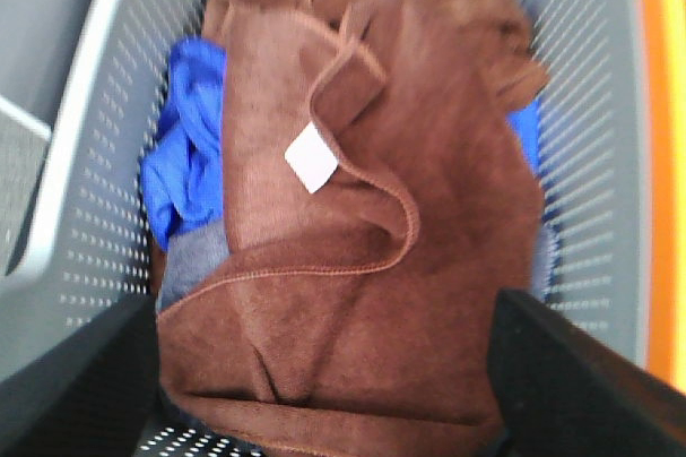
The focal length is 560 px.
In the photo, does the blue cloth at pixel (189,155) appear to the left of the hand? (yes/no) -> Yes.
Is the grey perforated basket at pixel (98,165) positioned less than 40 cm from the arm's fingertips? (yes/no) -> Yes.
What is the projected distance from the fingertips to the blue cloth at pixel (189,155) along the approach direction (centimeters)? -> 23.9 cm.
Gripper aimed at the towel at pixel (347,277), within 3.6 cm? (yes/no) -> No.
